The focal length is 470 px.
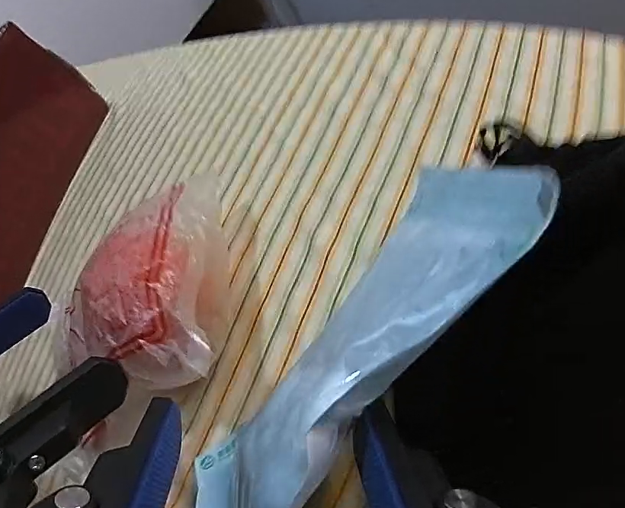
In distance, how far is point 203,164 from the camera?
21.5cm

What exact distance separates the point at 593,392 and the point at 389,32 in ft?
0.580

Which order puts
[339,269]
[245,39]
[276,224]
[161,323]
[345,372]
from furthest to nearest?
1. [245,39]
2. [276,224]
3. [339,269]
4. [161,323]
5. [345,372]

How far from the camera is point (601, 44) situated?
0.151m

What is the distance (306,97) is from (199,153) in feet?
0.192

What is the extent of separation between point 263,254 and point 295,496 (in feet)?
0.328

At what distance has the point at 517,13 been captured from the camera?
490 millimetres

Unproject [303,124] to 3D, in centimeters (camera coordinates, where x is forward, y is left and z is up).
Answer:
(19.8, 0.3, 5.6)

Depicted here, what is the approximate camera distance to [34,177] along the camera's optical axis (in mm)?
251

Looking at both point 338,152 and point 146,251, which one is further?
point 338,152

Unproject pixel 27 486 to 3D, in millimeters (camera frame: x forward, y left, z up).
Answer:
(96, 74, -61)

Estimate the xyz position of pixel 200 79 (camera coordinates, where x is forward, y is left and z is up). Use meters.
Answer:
(0.254, 0.062, 0.101)

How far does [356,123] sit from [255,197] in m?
0.051

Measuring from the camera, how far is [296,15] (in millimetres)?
677

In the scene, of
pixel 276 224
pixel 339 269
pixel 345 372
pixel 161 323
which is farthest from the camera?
pixel 276 224

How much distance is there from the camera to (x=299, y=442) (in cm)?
9.0

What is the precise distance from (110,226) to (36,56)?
0.128m

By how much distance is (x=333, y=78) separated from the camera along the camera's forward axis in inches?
8.03

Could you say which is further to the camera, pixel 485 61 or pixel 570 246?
pixel 485 61

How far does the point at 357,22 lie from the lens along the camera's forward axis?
0.638 meters

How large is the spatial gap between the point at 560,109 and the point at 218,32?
59.7 centimetres

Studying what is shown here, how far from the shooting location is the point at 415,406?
0.118 meters

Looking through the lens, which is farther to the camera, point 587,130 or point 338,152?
point 338,152
